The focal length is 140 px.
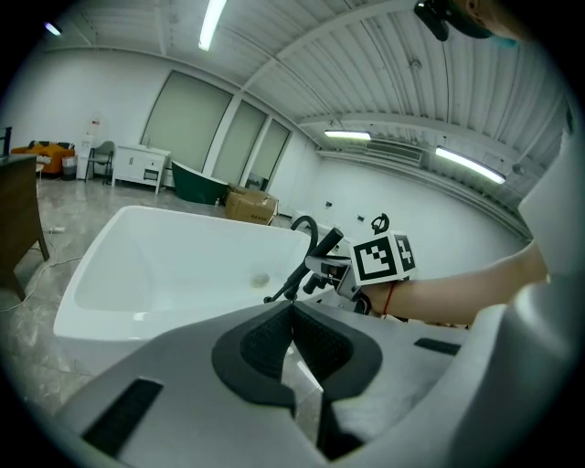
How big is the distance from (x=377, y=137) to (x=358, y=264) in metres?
3.591

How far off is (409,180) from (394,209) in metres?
0.830

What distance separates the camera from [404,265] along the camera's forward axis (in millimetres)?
158

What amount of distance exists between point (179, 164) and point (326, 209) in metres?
3.988

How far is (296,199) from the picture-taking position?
476.4 cm

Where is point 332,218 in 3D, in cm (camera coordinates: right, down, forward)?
(120.3, -46.0, 406.2)

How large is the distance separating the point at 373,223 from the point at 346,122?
2.528m

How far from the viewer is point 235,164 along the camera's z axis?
3.187 metres

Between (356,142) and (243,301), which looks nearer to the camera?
(243,301)

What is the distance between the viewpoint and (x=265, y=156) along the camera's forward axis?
140.09 inches

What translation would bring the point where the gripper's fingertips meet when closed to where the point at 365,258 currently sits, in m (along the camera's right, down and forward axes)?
(0.100, -0.018, 0.080)

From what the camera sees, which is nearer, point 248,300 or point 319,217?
point 248,300

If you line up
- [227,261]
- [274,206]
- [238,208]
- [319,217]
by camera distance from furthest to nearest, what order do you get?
[319,217] > [274,206] > [238,208] > [227,261]

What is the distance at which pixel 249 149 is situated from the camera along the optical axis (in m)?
3.176

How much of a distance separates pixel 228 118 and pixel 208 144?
75.4 cm

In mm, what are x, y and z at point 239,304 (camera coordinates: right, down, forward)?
(-382, 516, 907)

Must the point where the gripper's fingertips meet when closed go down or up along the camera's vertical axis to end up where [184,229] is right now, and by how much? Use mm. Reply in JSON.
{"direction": "up", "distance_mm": 78}

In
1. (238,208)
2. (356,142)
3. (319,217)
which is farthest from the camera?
(319,217)

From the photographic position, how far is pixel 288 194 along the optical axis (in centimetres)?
446.2

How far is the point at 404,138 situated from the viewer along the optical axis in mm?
1970

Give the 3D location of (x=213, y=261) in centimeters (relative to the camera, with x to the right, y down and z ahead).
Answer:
(-54.5, 19.2, 86.9)

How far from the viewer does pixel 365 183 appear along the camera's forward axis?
3425 mm

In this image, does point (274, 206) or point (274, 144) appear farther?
point (274, 144)

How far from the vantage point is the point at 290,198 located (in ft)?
15.050

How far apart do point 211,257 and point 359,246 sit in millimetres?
934

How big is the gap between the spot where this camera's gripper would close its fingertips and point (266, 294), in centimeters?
109.4

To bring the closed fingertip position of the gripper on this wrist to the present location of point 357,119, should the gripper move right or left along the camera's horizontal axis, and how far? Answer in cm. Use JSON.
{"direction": "right", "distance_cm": 125.2}
